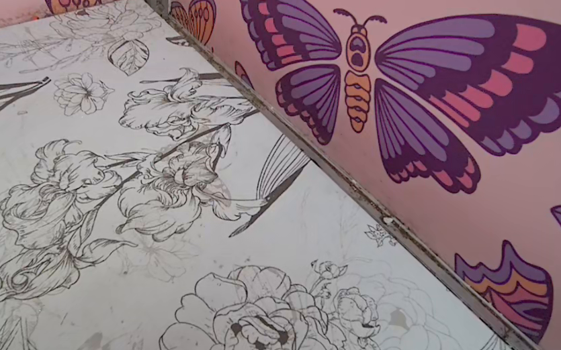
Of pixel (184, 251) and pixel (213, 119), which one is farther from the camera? pixel (213, 119)
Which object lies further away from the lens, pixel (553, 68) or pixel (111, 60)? pixel (111, 60)
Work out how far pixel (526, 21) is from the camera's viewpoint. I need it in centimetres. 29.4
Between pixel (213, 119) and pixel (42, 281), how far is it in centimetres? 20.0
